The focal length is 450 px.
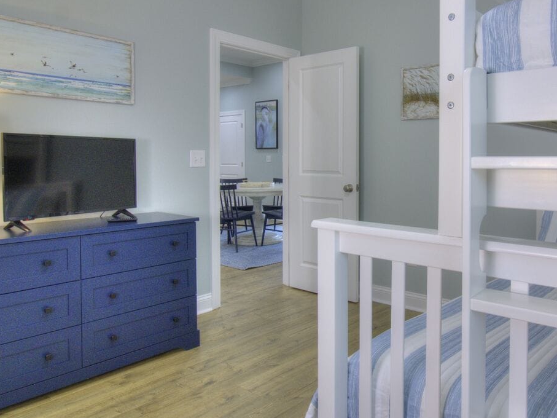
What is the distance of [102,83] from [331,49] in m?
1.78

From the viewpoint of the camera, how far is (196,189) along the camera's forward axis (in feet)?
10.9

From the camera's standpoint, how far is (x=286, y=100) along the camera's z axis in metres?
3.87

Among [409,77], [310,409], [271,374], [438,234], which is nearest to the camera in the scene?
[438,234]

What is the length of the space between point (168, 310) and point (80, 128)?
1160 millimetres

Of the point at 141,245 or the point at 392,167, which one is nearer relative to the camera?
the point at 141,245

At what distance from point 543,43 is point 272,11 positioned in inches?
127

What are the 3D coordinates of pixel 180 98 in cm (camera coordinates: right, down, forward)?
(-64, -77, 319)

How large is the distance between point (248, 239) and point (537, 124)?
5.36 meters

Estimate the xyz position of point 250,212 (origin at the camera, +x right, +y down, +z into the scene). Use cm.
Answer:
(-30, 3, 560)

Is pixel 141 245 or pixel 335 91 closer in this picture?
pixel 141 245

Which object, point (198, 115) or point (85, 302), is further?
point (198, 115)

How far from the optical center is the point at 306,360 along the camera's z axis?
8.32ft

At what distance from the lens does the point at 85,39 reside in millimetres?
2773

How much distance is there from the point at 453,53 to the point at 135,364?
240cm

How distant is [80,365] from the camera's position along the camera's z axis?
8.04 feet

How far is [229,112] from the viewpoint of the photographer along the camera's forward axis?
763cm

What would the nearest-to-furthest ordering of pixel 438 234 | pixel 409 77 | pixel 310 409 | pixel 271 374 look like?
1. pixel 438 234
2. pixel 310 409
3. pixel 271 374
4. pixel 409 77

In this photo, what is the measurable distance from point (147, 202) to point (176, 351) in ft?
3.11

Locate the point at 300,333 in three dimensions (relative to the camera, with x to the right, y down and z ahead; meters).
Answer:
(0.16, 0.78, 2.92)

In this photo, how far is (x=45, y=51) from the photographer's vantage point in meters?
2.65

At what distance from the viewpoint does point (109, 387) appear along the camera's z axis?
243 cm

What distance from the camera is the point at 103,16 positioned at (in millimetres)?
2842
